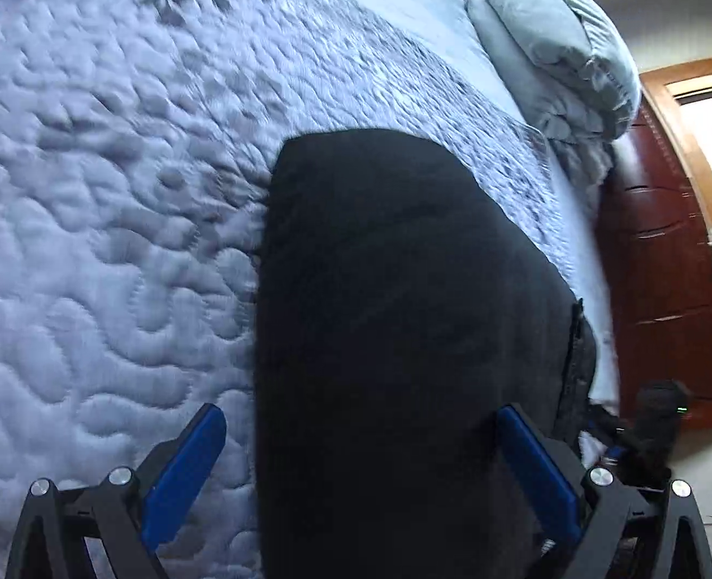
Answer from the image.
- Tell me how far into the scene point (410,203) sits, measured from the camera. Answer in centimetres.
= 12.5
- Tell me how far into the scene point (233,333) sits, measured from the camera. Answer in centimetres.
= 13.9
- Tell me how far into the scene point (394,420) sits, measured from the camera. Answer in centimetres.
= 10.4
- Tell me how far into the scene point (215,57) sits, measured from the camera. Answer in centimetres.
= 16.9
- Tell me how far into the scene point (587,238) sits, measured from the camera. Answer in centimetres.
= 93.3
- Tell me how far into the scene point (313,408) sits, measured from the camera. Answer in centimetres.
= 11.1
